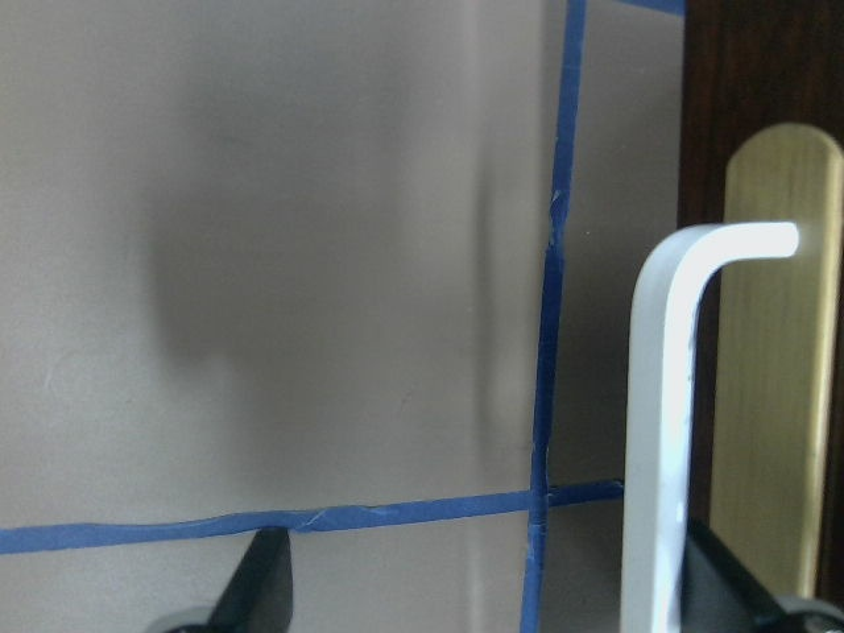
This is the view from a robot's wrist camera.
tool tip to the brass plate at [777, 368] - 8.8 cm.
